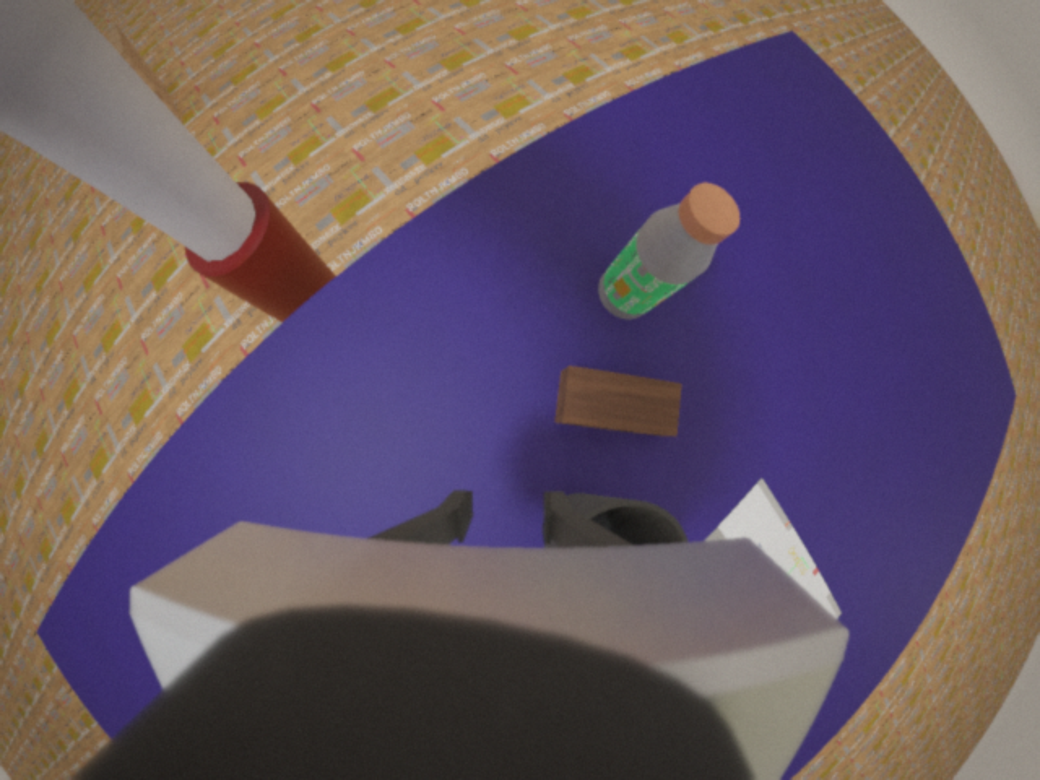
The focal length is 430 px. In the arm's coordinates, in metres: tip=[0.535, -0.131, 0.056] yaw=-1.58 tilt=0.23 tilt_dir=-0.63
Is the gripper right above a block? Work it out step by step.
Block: at (618, 402)
Spot straight below the gripper: (494, 469)
Offset right in the picture ≈ 0.083 m
Offset up in the picture ≈ 0.048 m
Picture right, in the arm's axes = (cos(yaw), sin(yaw)) = (cos(-1.58), sin(-1.58)) = (-0.009, -1.000)
Picture up, in the arm's axes = (-sin(yaw), cos(yaw)) = (1.000, -0.009)
Move = offset right · picture right + offset up · picture up = 0.083 · (-0.009, -1.000) + 0.048 · (1.000, -0.009) = (0.047, -0.083) m
Target = tip + move = (0.535, -0.131) + (0.047, -0.083) = (0.582, -0.214) m
Length of the move = √(0.047² + (-0.083)²) = 0.095 m
Lined up (within 0.02 m)? 0.095 ≥ 0.02, so no
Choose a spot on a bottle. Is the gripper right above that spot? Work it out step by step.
Bottle: at (668, 251)
Spot straight below the gripper: (494, 469)
Offset right in the picture ≈ 0.088 m
Offset up in the picture ≈ 0.125 m
Picture right, in the arm's axes = (cos(yaw), sin(yaw)) = (cos(-1.58), sin(-1.58)) = (-0.009, -1.000)
Picture up, in the arm's axes = (-sin(yaw), cos(yaw)) = (1.000, -0.009)
Move = offset right · picture right + offset up · picture up = 0.088 · (-0.009, -1.000) + 0.125 · (1.000, -0.009) = (0.124, -0.089) m
Target = tip + move = (0.535, -0.131) + (0.124, -0.089) = (0.659, -0.220) m
Length of the move = √(0.124² + (-0.089)²) = 0.153 m
Lined up (within 0.02 m)? 0.153 ≥ 0.02, so no
